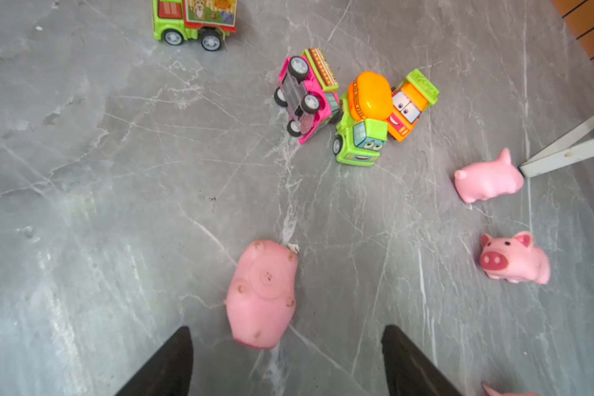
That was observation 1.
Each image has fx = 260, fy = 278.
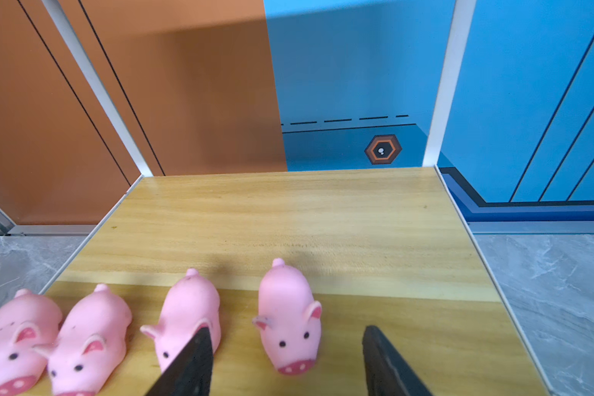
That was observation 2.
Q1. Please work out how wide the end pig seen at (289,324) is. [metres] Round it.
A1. 0.03 m.

